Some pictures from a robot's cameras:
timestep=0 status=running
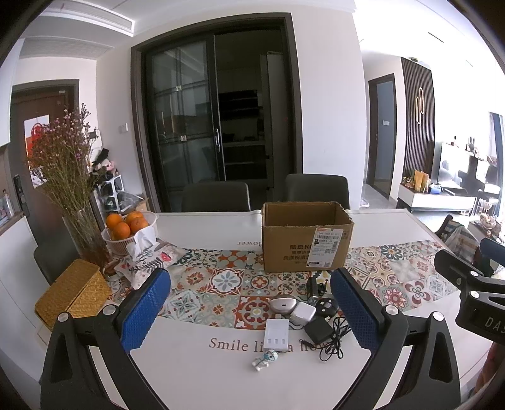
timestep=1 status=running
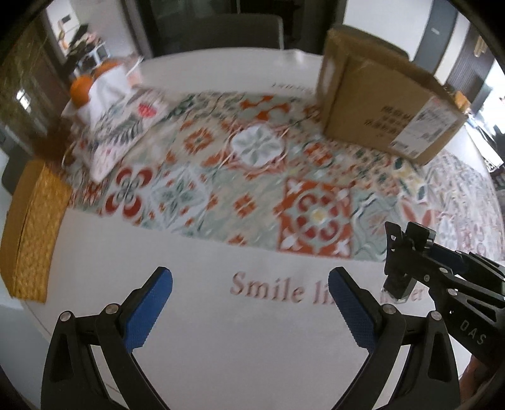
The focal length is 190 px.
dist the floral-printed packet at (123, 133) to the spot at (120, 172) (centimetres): 7
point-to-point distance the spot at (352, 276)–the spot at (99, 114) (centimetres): 45
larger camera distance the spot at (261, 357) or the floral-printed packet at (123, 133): floral-printed packet at (123, 133)
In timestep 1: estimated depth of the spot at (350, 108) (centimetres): 21
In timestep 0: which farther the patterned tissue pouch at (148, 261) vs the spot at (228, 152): spot at (228, 152)
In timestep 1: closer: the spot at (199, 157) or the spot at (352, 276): spot at (352, 276)
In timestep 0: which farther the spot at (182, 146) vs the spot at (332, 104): spot at (182, 146)
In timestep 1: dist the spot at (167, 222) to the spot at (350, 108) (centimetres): 29
